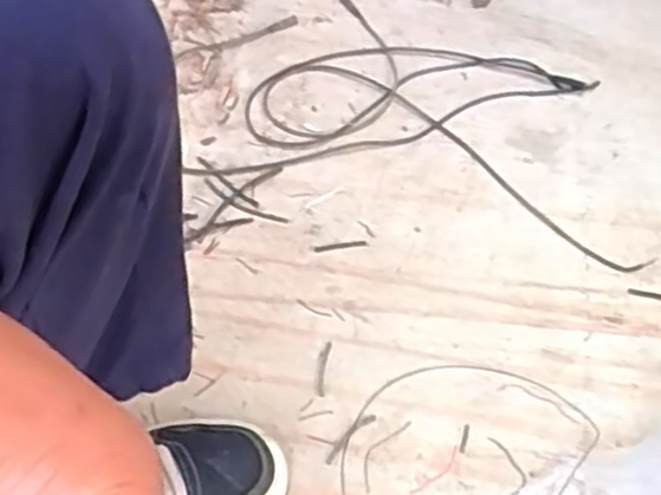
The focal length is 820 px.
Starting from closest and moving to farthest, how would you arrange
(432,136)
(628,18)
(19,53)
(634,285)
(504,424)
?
(19,53) → (504,424) → (634,285) → (432,136) → (628,18)

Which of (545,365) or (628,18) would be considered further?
(628,18)

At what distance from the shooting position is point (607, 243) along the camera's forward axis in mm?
822

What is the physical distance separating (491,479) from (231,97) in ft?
1.574

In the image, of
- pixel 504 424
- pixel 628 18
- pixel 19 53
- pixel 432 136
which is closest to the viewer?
pixel 19 53

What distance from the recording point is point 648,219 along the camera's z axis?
2.763ft

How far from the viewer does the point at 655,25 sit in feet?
3.253

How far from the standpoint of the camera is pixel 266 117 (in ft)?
2.914

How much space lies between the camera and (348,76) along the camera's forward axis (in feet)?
3.023

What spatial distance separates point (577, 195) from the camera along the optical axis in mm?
854

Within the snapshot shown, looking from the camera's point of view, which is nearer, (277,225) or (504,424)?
(504,424)

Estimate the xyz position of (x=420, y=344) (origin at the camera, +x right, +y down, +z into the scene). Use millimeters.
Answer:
(81, 88, 747)

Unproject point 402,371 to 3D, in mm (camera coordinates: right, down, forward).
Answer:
(64, 110, 729)

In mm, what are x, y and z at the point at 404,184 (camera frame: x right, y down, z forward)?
(75, -64, 842)

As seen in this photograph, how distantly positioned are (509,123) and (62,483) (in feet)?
2.753

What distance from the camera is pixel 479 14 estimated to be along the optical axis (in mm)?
996

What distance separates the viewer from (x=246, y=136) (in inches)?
34.20

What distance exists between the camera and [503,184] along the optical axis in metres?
0.859

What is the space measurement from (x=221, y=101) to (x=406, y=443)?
1.387 ft

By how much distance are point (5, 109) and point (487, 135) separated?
27.36 inches

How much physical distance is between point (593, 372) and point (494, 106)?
1.044 ft

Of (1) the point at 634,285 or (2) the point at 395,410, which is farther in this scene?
(1) the point at 634,285
